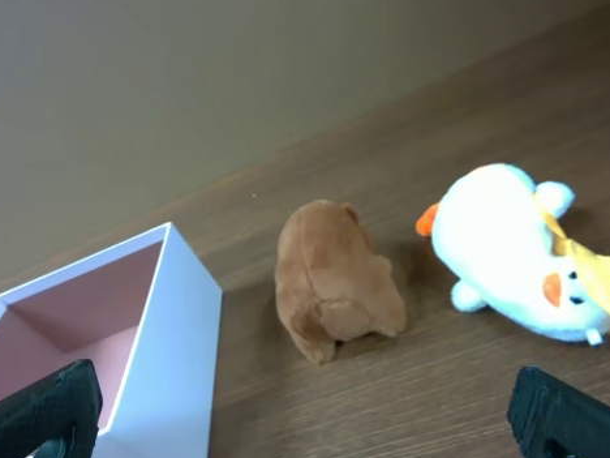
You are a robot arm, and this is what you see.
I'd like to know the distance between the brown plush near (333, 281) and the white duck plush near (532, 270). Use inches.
4.5 in

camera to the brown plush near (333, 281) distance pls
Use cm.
26.0 cm

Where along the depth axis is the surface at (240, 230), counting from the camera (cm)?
48.3 cm

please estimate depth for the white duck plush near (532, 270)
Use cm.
23.6 cm

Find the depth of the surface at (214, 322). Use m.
0.360 m

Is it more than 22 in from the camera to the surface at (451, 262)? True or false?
false

